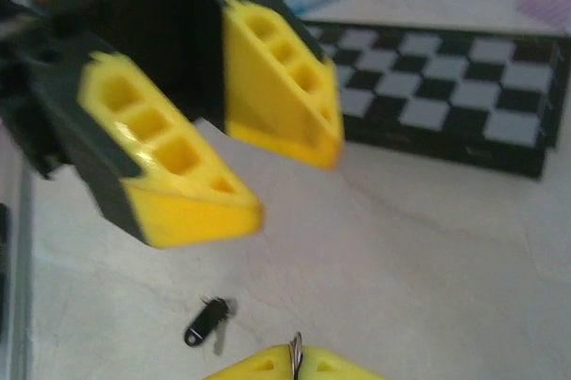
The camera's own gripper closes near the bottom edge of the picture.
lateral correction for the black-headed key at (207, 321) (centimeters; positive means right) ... -7.5
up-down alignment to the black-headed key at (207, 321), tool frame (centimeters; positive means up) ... -14.6
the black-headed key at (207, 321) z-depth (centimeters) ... 32.7
